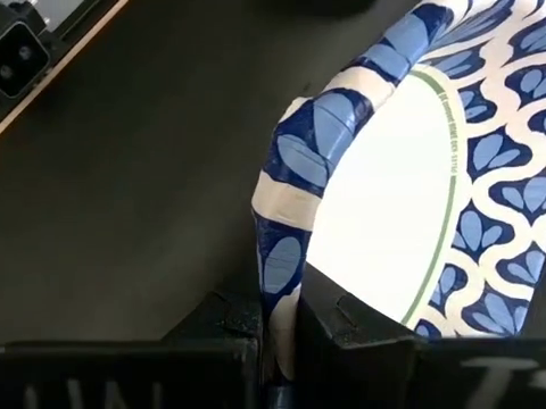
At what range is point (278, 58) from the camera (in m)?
0.304

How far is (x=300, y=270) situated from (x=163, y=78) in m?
0.250

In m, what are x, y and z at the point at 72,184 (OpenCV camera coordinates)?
(-0.142, -0.014, 0.251)

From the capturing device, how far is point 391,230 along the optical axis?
15.8 cm

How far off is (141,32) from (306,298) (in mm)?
286

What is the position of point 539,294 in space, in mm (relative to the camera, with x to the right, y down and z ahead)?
(200, 68, 298)

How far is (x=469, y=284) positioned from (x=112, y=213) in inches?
8.47

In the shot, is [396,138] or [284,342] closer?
[284,342]

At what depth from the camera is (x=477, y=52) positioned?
0.138m

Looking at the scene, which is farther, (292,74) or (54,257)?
(292,74)

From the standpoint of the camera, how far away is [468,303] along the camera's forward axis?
0.164 metres

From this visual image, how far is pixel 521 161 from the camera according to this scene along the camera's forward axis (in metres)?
0.158

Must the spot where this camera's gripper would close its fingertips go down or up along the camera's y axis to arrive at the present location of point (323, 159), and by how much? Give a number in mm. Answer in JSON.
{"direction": "up", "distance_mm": 27}

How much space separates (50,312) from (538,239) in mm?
267

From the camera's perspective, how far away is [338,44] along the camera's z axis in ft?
1.042

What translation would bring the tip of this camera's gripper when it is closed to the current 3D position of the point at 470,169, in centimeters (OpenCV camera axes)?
(8.2, -3.3, 5.4)

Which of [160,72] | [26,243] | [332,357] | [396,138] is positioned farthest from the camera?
[160,72]

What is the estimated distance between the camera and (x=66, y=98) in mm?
264

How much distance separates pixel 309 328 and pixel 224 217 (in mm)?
201

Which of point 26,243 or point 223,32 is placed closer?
point 26,243

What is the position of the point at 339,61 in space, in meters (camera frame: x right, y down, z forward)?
(0.054, -0.118, 0.314)

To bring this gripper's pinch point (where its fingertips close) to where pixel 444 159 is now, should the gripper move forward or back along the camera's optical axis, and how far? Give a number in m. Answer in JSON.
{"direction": "forward", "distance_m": 0.050}

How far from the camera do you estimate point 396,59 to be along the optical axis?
3.18 inches

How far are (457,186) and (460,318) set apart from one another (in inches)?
2.19

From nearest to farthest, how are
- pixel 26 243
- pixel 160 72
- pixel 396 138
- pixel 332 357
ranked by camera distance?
pixel 332 357
pixel 396 138
pixel 26 243
pixel 160 72

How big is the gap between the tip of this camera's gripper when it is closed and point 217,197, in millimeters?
165

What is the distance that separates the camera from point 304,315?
0.073m
